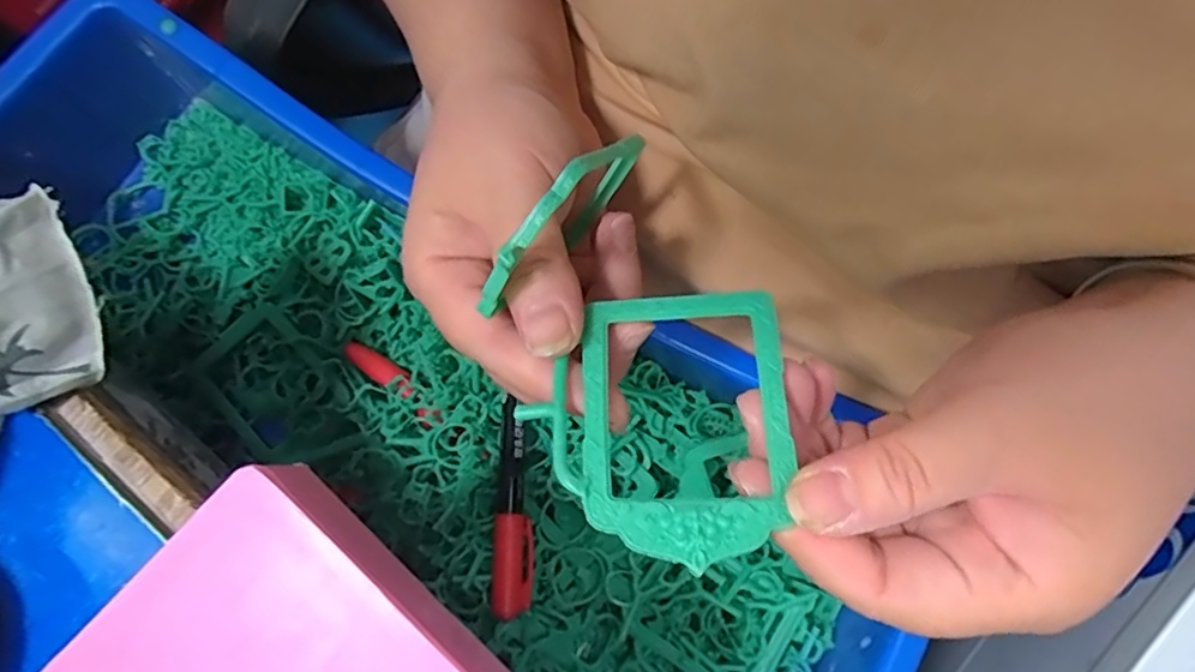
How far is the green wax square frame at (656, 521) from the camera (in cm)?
16.6
